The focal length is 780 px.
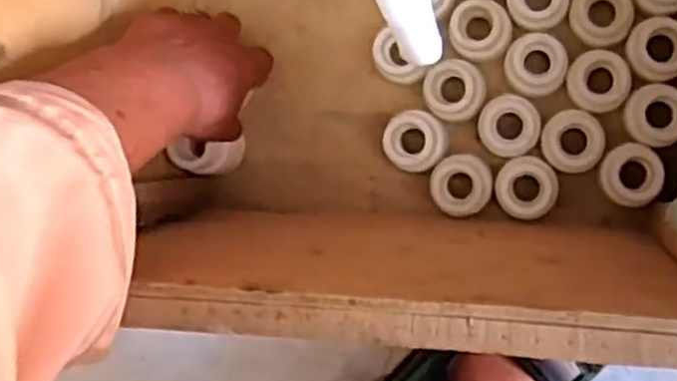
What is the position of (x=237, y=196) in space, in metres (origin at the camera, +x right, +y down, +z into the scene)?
(-0.074, 0.004, 0.611)

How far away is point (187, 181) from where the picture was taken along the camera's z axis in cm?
59.1

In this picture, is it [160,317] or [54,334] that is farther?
[160,317]

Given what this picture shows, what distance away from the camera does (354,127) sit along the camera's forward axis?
0.59 m

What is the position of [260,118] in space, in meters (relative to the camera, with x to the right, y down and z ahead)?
(-0.057, -0.056, 0.604)

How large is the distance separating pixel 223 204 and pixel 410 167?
15.6 centimetres

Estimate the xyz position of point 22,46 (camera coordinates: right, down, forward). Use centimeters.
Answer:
(-16.0, -7.5, 42.6)

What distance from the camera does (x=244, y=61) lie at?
487 millimetres

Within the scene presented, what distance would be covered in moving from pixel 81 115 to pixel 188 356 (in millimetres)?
348

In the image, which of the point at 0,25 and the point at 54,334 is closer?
the point at 54,334

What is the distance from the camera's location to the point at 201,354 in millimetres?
639

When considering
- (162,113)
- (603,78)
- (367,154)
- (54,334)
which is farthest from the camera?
(367,154)

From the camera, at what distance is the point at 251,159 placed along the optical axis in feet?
1.99

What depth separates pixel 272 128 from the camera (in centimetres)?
60.2

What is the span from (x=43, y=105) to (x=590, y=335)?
232 millimetres

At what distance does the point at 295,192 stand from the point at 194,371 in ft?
0.54

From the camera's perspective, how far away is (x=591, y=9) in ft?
1.71

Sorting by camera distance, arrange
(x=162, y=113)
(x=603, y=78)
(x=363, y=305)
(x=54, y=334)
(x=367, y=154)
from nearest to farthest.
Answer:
(x=54, y=334)
(x=363, y=305)
(x=162, y=113)
(x=603, y=78)
(x=367, y=154)

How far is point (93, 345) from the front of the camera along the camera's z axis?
1.089 ft

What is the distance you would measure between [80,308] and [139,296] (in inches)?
1.95

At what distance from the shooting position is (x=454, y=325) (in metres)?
0.31

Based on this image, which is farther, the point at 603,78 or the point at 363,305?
the point at 603,78

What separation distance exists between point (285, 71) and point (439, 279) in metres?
0.29
